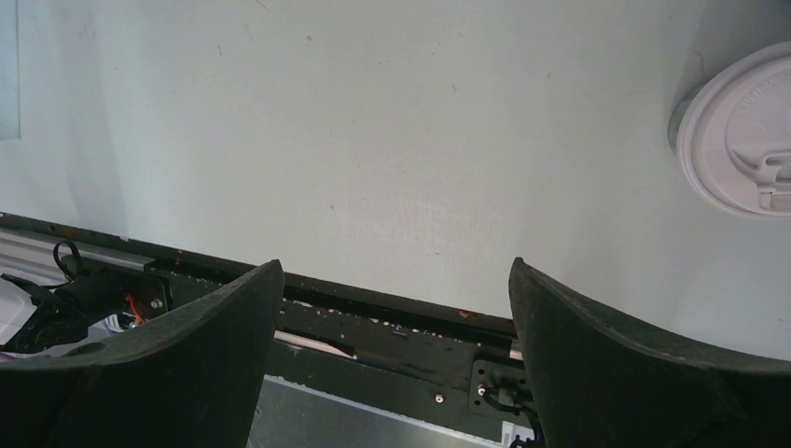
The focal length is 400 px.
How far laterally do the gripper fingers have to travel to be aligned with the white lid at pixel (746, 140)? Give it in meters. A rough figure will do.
Right: 0.18 meters.
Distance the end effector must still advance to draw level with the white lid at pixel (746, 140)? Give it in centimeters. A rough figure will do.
8 centimeters.
